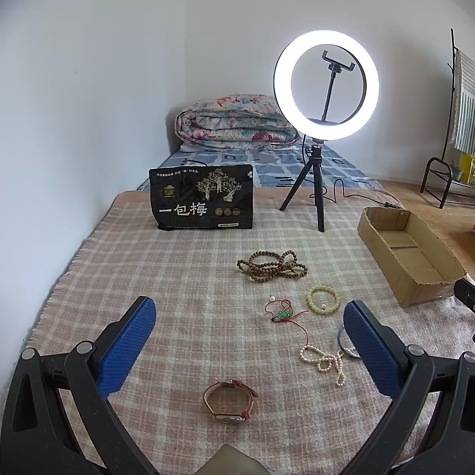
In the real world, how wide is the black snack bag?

141 mm

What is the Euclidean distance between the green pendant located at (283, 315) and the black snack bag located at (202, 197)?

309 mm

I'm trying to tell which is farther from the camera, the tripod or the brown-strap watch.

the tripod

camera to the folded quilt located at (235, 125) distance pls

1169 mm

